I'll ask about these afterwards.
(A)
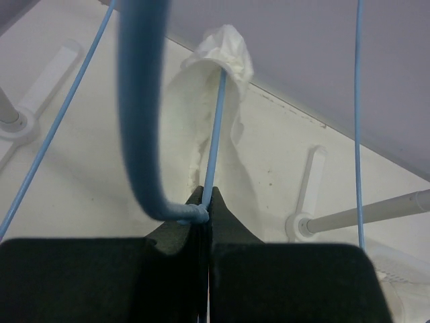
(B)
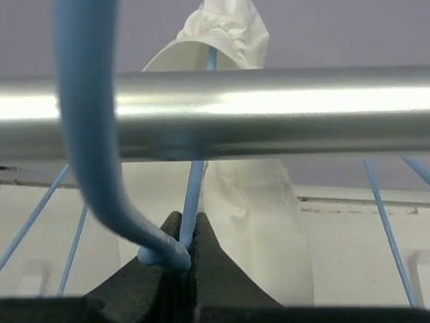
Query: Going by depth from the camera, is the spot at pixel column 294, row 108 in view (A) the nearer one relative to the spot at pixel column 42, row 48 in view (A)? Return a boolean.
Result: False
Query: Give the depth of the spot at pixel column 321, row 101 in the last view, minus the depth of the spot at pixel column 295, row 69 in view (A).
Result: -0.467 metres
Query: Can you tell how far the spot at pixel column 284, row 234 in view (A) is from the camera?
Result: 0.496 metres
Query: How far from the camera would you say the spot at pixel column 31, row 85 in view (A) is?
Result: 0.454 metres
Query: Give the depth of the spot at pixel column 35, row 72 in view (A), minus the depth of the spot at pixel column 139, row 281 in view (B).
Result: 0.372 metres
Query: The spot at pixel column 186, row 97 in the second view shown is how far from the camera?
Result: 0.090 metres
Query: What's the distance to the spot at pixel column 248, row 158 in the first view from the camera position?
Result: 0.532 metres
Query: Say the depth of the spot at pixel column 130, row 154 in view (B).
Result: 0.094 metres
